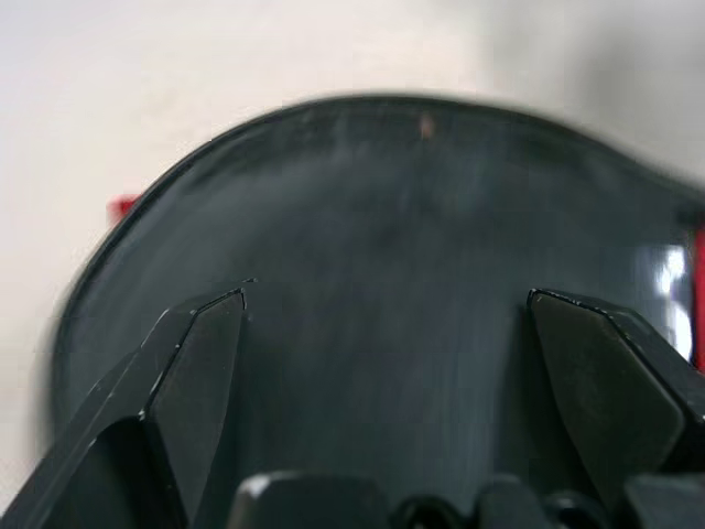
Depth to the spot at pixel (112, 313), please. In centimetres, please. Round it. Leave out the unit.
11
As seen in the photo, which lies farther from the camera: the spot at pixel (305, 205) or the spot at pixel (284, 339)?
spot at pixel (305, 205)
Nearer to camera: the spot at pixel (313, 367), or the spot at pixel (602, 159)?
spot at pixel (313, 367)
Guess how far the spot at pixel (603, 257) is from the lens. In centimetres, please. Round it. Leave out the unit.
11
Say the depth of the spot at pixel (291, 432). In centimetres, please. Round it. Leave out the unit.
9
